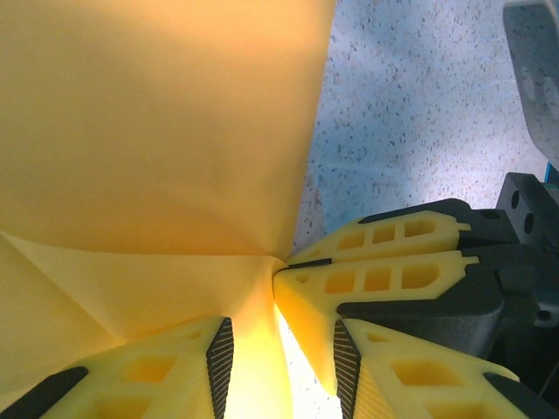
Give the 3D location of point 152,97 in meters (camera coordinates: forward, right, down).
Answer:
(0.087, -0.033, -0.029)

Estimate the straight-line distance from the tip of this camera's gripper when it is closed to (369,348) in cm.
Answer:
2.9

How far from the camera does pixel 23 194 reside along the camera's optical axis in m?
0.072

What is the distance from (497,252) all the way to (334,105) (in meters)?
0.079

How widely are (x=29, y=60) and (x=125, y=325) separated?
0.220ft

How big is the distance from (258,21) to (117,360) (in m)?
0.098

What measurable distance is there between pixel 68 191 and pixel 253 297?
0.069 m

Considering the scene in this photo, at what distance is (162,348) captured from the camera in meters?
0.070

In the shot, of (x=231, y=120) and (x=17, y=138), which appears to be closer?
(x=17, y=138)

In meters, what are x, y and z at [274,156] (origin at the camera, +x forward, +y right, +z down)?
(0.118, -0.002, -0.018)

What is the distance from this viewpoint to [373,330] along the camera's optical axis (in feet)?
0.261

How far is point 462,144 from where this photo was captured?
0.229m

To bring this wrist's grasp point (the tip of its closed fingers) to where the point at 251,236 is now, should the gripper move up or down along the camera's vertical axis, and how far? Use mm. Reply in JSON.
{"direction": "up", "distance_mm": 25}

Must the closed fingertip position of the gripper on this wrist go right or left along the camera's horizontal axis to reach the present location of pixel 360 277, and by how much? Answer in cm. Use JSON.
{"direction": "right", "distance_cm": 2.3}

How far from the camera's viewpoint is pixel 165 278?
9.8 cm

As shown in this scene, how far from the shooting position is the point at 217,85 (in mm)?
99

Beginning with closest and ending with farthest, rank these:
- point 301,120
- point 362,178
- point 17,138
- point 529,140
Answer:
1. point 17,138
2. point 301,120
3. point 362,178
4. point 529,140

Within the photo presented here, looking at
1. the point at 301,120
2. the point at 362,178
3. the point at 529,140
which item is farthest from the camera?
the point at 529,140

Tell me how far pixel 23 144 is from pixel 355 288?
0.090 metres

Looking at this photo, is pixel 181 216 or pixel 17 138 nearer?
pixel 17 138

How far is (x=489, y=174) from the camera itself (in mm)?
280

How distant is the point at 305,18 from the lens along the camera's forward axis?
116mm

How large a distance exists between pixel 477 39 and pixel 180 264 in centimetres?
23.2

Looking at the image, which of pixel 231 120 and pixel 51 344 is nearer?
pixel 51 344

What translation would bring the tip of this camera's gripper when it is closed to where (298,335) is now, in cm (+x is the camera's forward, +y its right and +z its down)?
(2.3, 0.5, 0.9)

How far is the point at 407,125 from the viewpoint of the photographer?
175 millimetres

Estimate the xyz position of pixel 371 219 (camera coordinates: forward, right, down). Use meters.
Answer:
(0.131, 0.035, 0.004)
